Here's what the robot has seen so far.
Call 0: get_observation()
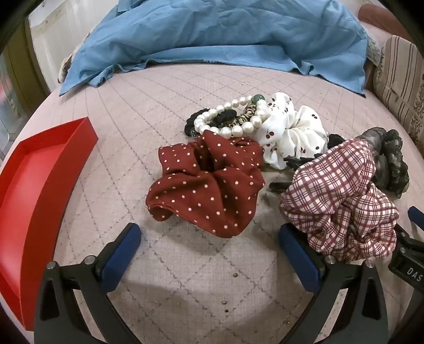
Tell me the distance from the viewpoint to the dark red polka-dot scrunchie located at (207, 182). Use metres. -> 0.080
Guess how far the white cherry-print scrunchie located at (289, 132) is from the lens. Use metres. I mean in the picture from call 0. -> 0.117
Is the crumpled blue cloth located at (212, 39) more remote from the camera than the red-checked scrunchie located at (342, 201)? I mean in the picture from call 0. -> Yes
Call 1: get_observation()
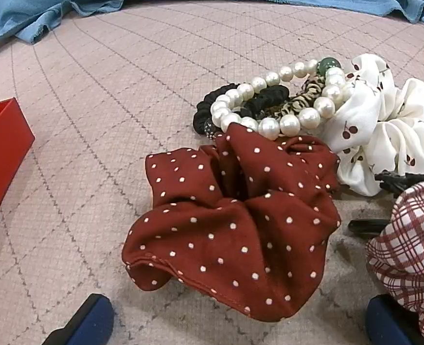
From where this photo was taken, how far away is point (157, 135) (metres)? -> 0.164
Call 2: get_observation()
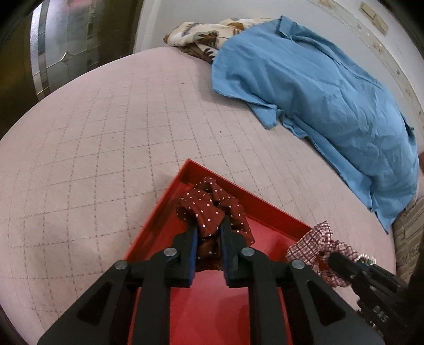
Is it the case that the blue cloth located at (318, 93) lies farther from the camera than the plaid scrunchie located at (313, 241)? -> Yes
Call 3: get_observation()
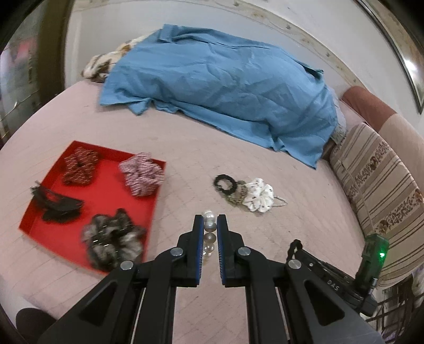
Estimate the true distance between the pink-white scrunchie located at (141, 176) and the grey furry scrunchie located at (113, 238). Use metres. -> 0.121
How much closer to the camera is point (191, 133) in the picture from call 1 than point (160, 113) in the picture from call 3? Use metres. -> 0.343
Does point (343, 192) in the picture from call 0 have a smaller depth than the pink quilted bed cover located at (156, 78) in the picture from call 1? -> Yes
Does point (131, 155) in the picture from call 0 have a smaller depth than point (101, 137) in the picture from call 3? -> Yes
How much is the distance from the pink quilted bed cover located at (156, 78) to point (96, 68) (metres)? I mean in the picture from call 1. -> 0.072
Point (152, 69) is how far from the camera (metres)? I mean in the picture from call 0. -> 0.303
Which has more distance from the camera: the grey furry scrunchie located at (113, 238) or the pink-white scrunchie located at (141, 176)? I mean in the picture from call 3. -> pink-white scrunchie
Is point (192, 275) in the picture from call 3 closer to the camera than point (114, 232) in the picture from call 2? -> Yes
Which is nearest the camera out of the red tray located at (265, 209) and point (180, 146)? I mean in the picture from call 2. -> red tray located at (265, 209)
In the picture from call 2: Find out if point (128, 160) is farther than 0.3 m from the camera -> No
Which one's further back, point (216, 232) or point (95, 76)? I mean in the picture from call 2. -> point (95, 76)
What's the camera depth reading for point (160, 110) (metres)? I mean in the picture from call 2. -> 0.248
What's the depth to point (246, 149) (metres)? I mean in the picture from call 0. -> 0.109
